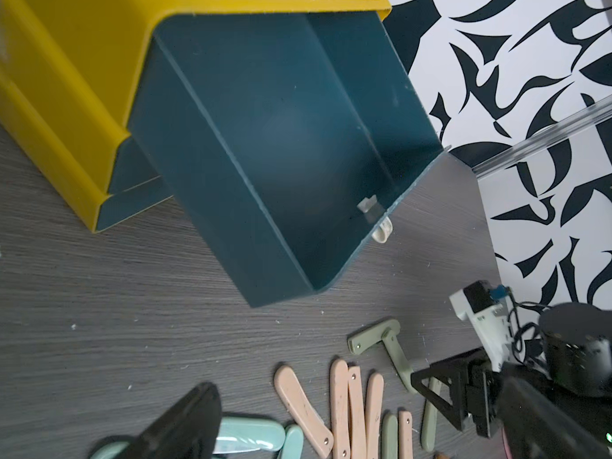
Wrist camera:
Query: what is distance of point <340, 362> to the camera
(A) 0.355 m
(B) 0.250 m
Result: (A)
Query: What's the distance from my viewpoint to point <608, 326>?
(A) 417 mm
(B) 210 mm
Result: (B)
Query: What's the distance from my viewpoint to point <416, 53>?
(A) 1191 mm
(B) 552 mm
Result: (B)
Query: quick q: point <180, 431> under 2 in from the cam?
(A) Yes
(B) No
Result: (B)
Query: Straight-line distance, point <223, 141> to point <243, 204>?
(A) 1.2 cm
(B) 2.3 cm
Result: (B)
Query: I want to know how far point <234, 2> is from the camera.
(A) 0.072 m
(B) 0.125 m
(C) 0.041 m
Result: (B)
